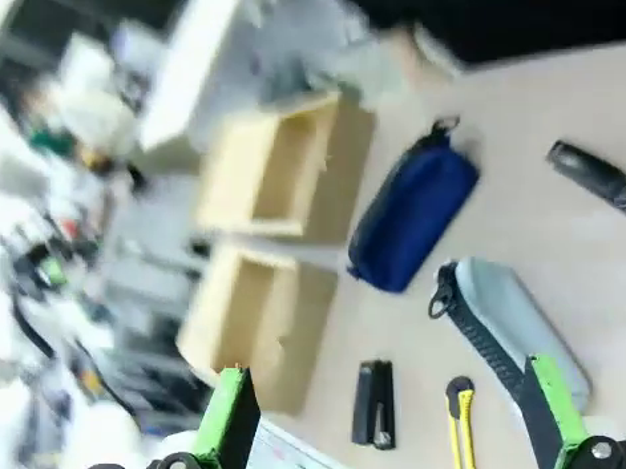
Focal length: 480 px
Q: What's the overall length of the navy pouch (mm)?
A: It's 204 mm long.
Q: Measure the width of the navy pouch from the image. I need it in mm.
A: About 99 mm.
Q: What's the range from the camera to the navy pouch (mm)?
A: That's 603 mm.
